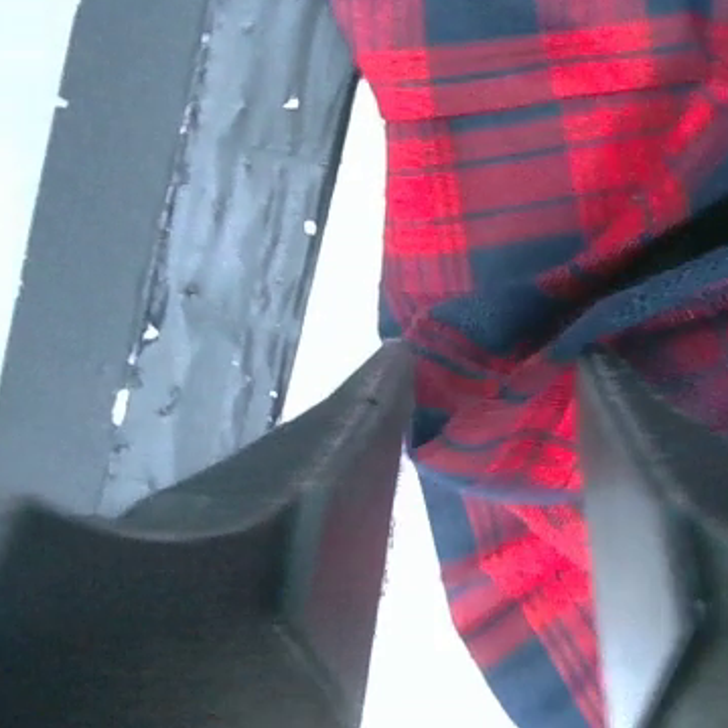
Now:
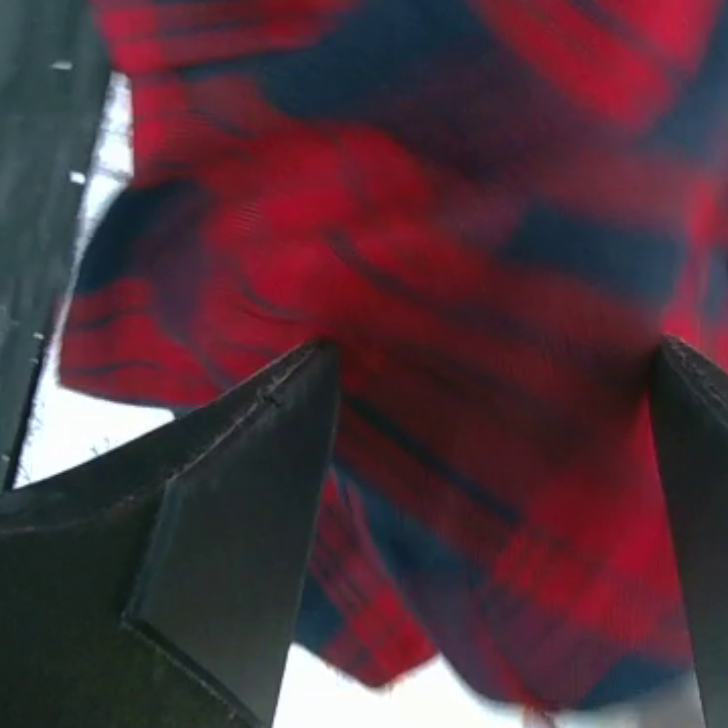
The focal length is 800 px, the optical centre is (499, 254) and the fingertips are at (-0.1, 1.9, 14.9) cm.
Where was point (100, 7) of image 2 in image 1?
[356, 46]
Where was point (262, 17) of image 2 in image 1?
[543, 61]
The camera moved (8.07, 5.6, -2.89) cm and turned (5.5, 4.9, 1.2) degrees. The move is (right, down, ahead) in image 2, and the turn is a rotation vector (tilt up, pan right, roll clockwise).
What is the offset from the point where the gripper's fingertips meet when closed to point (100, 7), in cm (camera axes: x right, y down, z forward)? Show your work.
Same point in image 1: (356, 46)
Lens distortion: small
Corrected for the turn = (356, 46) rotated by (-5.5, -4.9, -1.2) degrees = (284, 127)
Shift in x = 284 - 100 = 184 px
Pixels from centre = 284 - 499 = -215 px
Depth = (focal length · move right - pixels from centre · move ahead) / shift = (800 · 8.07 - (-215) · (-2.89)) / 184 = (6456 - 621.35) / 184 = 5834.65 / 184 = 31.7 cm
Right of the camera ≈ -16.0 cm
Down from the camera ≈ -9.9 cm
Offset = (right, down, depth) - fingertips = (-16.0, -9.9, 31.7) - (-0.1, 1.9, 14.9) = (-15.9, -11.8, 16.8) cm
Between the fingers? no
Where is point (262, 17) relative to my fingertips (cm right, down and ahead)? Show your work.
Same point in image 1: (543, 61)
Lens distortion: small
Corrected for the turn = (543, 61) rotated by (-5.5, -4.9, -1.2) degrees = (471, 141)
Shift in x = 471 - 262 = 209 px
Pixels from centre = 471 - 499 = -28 px
Depth = (focal length · move right - pixels from centre · move ahead) / shift = (800 · 8.07 - (-28) · (-2.89)) / 209 = (6456 - 80.92) / 209 = 6375.08 / 209 = 30.5 cm
Right of the camera = (x - centre x) · depth / focal length = (262 - 499) · 30.5 / 800 = -9.0 cm
Down from the camera = (y - centre y) · depth / focal length = (17 - 254) · 30.5 / 800 = -9.0 cm
Offset = (right, down, depth) - fingertips = (-9.0, -9.0, 30.5) - (-0.1, 1.9, 14.9) = (-8.9, -10.9, 15.6) cm
Between the fingers? no
